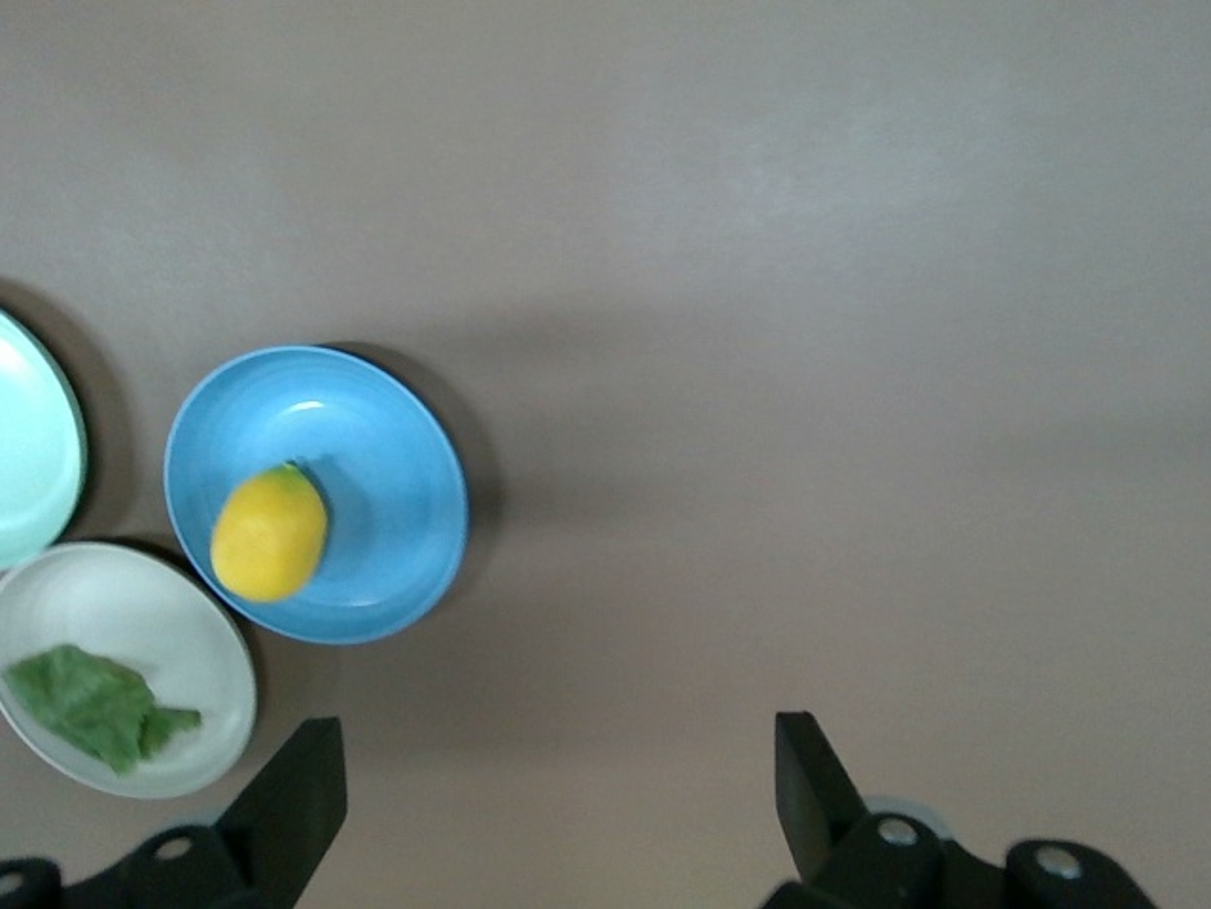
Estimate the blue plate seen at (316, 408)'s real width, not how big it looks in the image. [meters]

Maybe 0.195 m.

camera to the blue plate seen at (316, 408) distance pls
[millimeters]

That's 464 mm.

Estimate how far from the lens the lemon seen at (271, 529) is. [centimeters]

Its depth is about 43.0 cm.

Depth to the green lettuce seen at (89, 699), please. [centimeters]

Looks like 53.6 cm.

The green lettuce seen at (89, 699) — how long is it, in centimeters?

I'd say 11.5 cm.

